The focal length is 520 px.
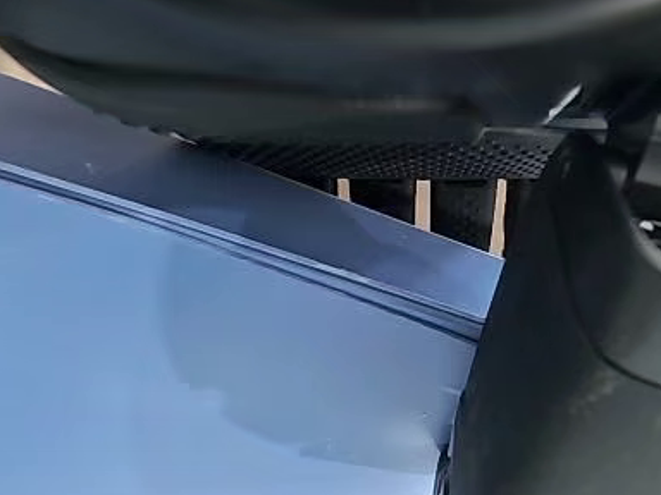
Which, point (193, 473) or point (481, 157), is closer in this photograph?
point (481, 157)

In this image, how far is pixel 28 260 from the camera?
10.5cm

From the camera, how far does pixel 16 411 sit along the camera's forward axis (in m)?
0.123

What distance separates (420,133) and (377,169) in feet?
0.115

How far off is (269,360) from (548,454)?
0.057m

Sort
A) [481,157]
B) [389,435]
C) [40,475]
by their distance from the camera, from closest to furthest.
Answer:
[481,157] < [389,435] < [40,475]

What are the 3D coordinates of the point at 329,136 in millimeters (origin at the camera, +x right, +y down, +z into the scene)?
(0, -14, 68)

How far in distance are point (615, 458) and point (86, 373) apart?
3.96 inches

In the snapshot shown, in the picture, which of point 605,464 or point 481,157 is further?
point 481,157

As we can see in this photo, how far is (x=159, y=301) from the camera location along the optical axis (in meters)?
0.103

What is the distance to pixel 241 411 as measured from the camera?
11.4cm

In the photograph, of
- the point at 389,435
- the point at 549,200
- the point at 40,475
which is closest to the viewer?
the point at 549,200

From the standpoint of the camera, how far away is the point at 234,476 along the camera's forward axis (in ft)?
0.407

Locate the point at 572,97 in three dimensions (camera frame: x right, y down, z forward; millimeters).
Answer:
(26, -17, 54)

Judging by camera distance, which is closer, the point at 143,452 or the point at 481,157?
the point at 481,157

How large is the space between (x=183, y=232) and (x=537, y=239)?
0.060 m

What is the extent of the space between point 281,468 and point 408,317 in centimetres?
5.3

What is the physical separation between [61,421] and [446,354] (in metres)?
0.084

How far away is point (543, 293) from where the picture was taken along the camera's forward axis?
0.061 m

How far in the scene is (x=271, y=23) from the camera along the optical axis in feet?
0.170

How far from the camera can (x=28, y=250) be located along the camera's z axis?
0.339 ft

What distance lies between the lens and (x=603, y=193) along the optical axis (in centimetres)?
5.0

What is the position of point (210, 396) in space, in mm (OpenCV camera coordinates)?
(-24, 31, 113)
